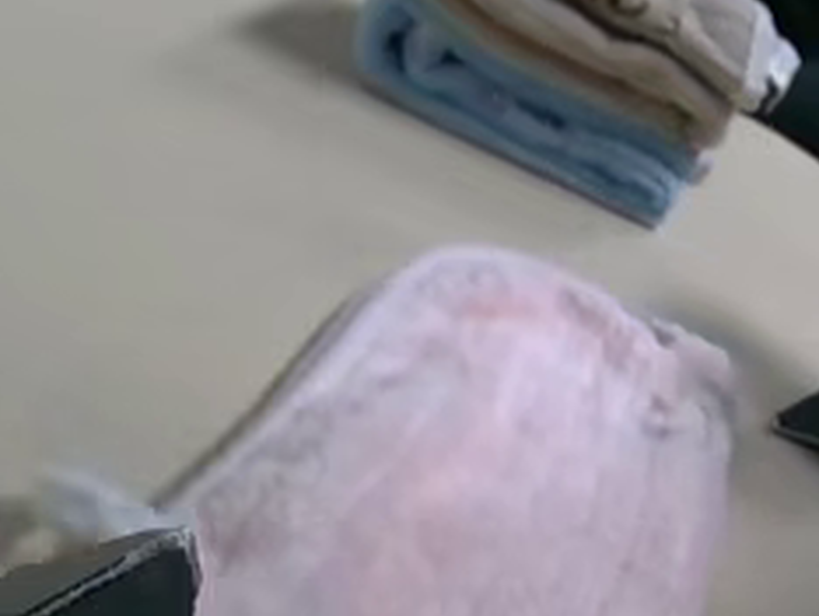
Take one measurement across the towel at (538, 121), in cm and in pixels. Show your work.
True size ≈ 15.1 cm
Endpoints: (363, 13), (669, 203)
Size in the image = √((669 - 363)² + (203 - 13)²) = 360 px
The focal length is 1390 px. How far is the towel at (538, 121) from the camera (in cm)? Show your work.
Distance from the camera = focal length · true size / size in the image = 1390 · 15.1 / 360 = 58.3 cm
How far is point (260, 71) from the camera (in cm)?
53.8
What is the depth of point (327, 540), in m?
0.28
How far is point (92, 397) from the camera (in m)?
0.31
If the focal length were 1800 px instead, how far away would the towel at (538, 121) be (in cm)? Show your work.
Distance from the camera = focal length · true size / size in the image = 1800 · 15.1 / 360 = 75.5 cm
